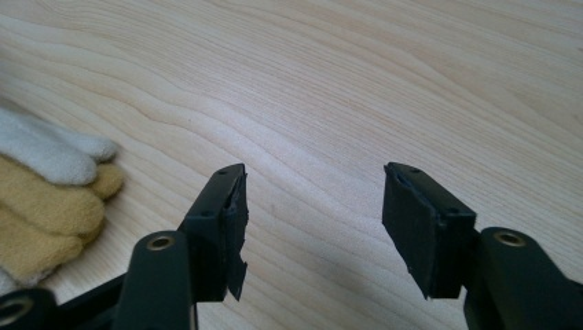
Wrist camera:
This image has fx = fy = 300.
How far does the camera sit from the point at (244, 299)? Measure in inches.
It's roughly 5.1 in from the lens.
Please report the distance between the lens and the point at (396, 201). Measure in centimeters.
Roughly 9.2 cm.
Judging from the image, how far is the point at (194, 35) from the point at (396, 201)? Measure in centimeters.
Somewhere around 18.8 cm.
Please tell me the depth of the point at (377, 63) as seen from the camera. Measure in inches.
Around 7.5 in.
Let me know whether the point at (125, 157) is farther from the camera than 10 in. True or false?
false
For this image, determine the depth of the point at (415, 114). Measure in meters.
I'd estimate 0.172 m.
